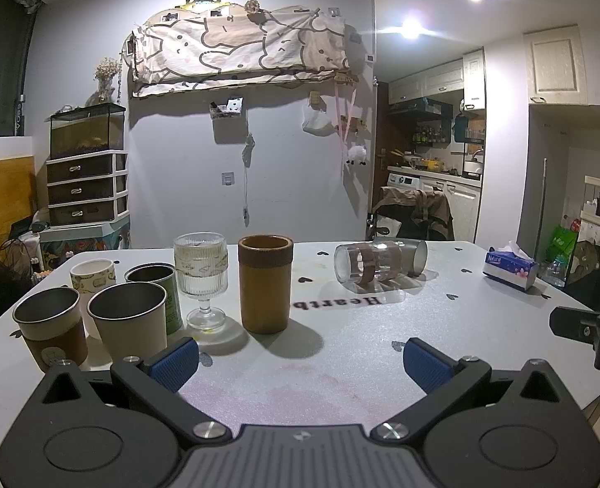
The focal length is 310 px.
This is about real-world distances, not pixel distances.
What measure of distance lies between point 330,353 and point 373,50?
55.78 inches

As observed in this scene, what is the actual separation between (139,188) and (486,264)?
1336mm

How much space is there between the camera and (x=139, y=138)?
1.184 metres

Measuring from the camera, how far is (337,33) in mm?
1150

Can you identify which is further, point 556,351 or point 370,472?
point 556,351

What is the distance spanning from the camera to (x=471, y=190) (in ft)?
6.784

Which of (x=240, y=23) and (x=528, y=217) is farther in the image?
(x=528, y=217)

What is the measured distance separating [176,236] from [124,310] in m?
1.119

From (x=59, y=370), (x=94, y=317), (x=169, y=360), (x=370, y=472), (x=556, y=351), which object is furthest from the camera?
(x=556, y=351)

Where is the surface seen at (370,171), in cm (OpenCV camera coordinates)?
(33.2, -34.2, 141.4)

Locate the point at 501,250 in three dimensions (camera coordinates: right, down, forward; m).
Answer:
(0.465, 0.006, 0.611)

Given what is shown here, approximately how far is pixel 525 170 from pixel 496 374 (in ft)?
6.599

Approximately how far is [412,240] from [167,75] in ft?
3.833

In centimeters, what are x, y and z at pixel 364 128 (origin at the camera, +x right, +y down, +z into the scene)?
(29.4, -53.4, 134.3)

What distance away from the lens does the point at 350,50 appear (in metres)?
1.230

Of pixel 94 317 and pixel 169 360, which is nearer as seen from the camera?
pixel 169 360

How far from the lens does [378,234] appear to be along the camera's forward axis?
58.72 inches

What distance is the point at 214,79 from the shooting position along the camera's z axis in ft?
3.747

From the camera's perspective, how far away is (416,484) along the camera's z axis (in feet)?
0.133

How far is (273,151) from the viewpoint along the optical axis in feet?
4.322

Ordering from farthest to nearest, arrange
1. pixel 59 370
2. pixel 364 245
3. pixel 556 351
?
pixel 364 245, pixel 556 351, pixel 59 370

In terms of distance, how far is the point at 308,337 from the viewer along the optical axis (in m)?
0.399

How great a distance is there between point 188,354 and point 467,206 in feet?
7.962
